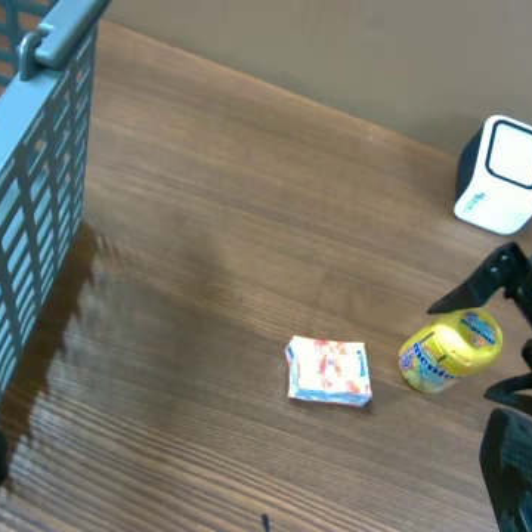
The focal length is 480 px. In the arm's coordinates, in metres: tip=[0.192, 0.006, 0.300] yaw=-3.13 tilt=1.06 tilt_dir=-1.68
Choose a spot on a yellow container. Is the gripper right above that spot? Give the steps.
Yellow container: at (454, 348)
Where the gripper would land: below the image
Offset right in the image: about 0.232 m
Offset up in the image: about 0.142 m
Image right, in the arm's axes = (cos(yaw), sin(yaw)) = (cos(-3.13), sin(-3.13)) = (-1.000, -0.012)
Image up, in the arm's axes = (-sin(yaw), cos(yaw)) = (0.012, -1.000)
Move = offset right * image right + offset up * image up = 0.232 * (-1.000, -0.012) + 0.142 * (0.012, -1.000) = (-0.230, -0.145) m
Goal = tip + move = (0.192, 0.006) + (-0.230, -0.145) = (-0.038, -0.139) m
Distance to move = sqrt((-0.230)^2 + (-0.145)^2) = 0.272 m
Lined up (within 0.02 m)? 0.272 >= 0.02, so no
